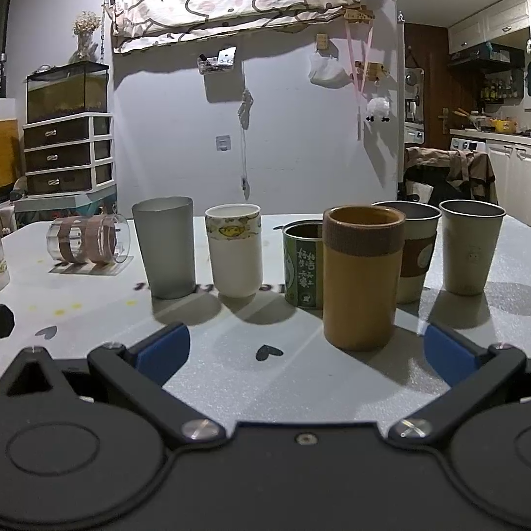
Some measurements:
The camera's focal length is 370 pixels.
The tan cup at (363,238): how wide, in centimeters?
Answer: I'd estimate 6.4 centimeters.
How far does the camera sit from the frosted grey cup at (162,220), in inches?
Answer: Maybe 15.0 inches.
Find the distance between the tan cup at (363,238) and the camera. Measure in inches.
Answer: The camera is 11.0 inches from the tan cup at (363,238).
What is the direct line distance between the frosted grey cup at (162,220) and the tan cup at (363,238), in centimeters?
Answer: That's roughly 22.9 centimeters.
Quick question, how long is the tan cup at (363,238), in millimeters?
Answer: Around 132 millimeters long.
